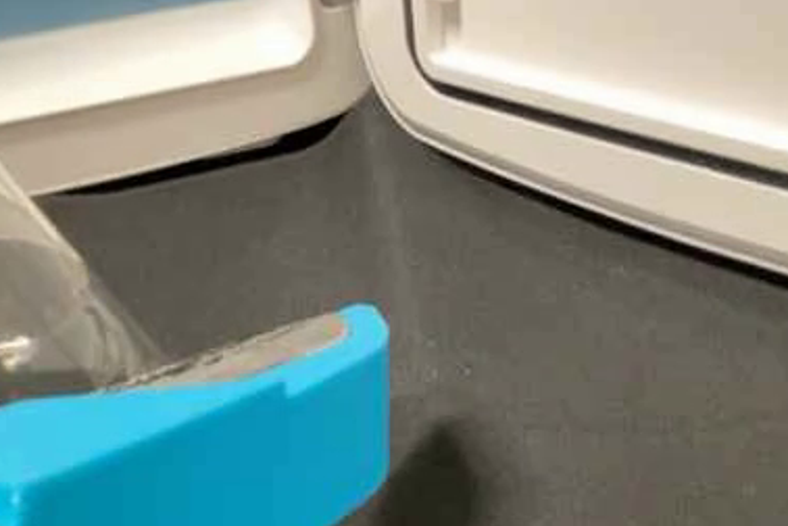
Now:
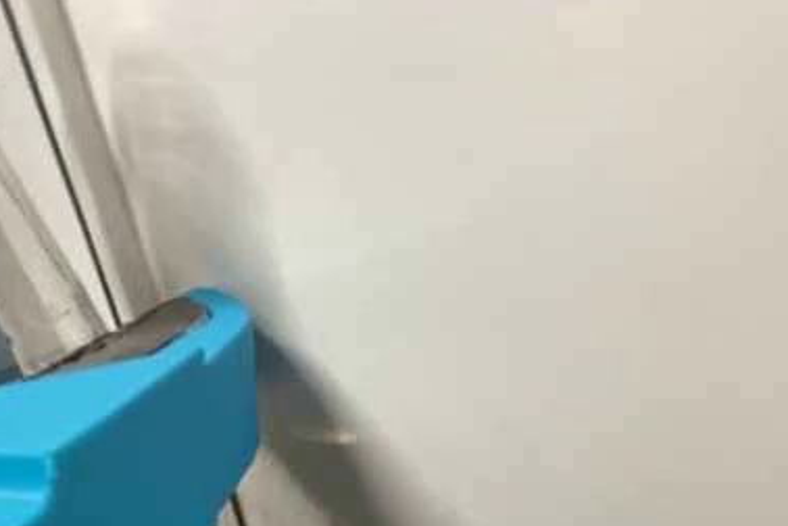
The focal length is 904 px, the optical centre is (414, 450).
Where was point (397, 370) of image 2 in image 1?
out of view
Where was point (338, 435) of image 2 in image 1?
out of view
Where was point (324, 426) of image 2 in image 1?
out of view
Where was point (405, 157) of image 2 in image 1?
out of view
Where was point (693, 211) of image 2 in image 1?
out of view
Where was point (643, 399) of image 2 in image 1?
out of view
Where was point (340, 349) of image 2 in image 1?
out of view
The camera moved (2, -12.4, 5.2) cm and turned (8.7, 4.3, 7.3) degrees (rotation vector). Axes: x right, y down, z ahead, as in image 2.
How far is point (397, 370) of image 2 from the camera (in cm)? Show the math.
Match in image 1: out of view, so can't triangulate
Depth by eye ~ 16.7 cm
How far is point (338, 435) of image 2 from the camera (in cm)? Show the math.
Match in image 1: out of view, so can't triangulate
Depth by eye ~ 18.9 cm
